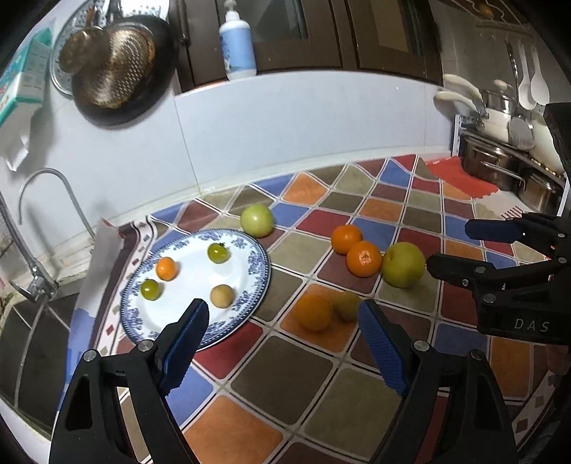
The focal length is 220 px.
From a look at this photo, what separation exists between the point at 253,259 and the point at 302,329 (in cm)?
11.5

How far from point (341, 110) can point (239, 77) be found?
8.48 inches

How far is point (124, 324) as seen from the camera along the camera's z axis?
0.672 ft

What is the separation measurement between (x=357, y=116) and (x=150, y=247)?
1.635 ft

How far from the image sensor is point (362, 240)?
10.14 inches

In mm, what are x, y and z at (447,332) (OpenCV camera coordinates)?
(165, 90, 160)

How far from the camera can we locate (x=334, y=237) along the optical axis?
26.4cm

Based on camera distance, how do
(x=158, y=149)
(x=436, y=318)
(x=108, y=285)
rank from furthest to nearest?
(x=158, y=149), (x=108, y=285), (x=436, y=318)

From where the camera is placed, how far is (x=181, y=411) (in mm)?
138

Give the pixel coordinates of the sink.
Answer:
(21, 342)

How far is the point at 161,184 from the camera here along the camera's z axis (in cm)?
38.0

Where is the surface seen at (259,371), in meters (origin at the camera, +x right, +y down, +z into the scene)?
(-0.021, 0.114, 0.171)

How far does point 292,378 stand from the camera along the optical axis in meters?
0.162

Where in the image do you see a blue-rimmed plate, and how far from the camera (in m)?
(257, 271), 0.259 m

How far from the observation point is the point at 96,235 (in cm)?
29.7

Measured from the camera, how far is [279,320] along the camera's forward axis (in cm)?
21.2

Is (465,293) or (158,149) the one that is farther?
(158,149)

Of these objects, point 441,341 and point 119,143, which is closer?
point 441,341

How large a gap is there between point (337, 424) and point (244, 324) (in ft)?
0.444

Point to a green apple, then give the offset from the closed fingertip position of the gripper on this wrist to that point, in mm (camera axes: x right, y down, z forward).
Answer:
[257,220], offset (-36, -66, 181)
